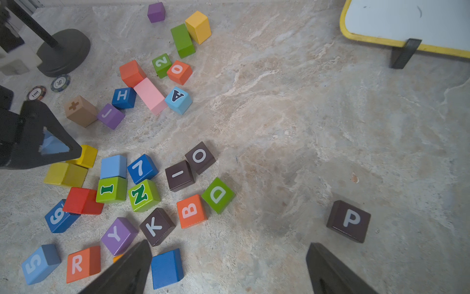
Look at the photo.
Which direction, right or left, would a camera pan that heads away from the long pink block located at (146, 89)?
A) right B) left
A
If the long pink block located at (146, 89) were pushed a little toward the left edge of the frame, would it get farther from the centre?
A) yes B) no
A
